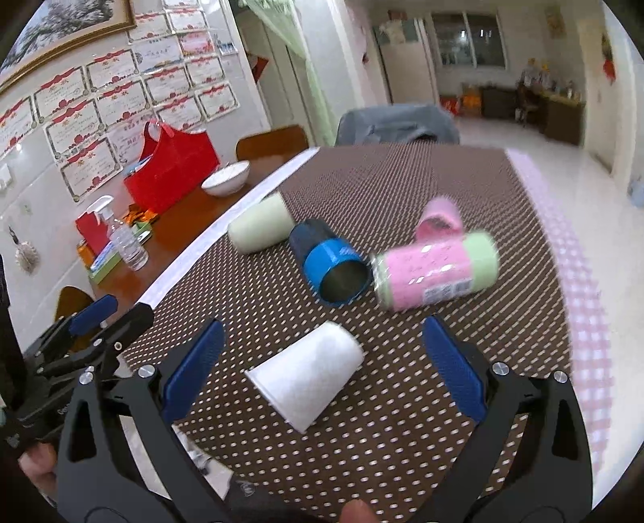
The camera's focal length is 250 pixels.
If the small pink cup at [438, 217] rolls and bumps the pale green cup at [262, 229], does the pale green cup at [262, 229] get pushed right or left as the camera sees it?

Left

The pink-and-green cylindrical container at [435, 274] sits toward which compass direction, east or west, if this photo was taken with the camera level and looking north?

East

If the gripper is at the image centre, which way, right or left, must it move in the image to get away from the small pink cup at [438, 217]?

Left

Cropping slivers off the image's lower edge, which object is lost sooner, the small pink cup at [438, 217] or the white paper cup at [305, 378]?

The white paper cup

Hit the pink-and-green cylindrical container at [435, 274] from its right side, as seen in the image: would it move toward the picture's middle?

Yes

